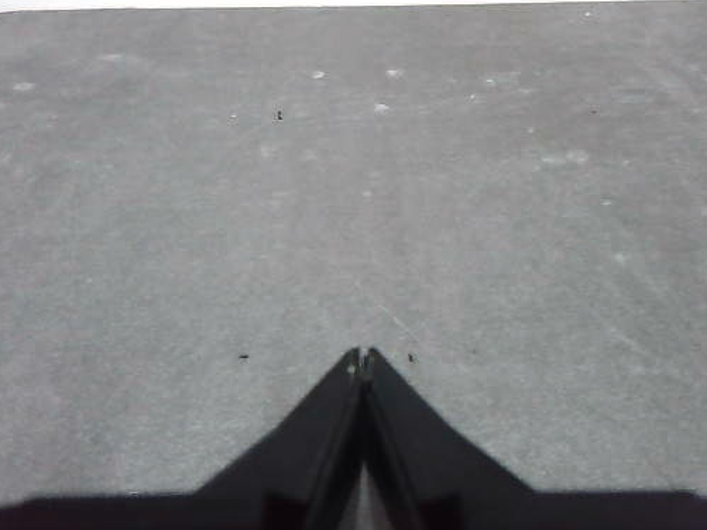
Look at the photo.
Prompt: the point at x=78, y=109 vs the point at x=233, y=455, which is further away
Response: It would be the point at x=78, y=109.

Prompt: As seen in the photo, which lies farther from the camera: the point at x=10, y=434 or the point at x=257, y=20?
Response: The point at x=257, y=20 is deeper.

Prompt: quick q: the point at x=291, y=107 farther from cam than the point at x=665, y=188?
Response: yes

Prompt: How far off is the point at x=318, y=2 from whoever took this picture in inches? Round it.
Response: Roughly 27 inches from the viewpoint.

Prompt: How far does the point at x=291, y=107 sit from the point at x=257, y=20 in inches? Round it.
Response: Straight line: 9 inches.

